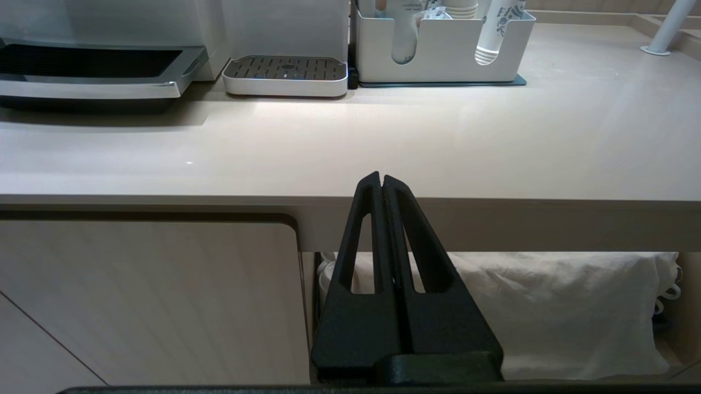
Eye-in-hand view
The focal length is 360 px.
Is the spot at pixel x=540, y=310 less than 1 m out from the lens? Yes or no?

yes

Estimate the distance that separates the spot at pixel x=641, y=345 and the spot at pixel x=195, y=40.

I'd say 102.9 cm.

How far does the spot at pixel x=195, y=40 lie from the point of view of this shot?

It's about 52.5 cm away.

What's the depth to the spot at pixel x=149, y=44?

About 52.3 cm.

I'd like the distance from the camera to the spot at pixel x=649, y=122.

Roughly 53.6 cm.

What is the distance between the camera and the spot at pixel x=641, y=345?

Roughly 74.5 cm from the viewpoint.

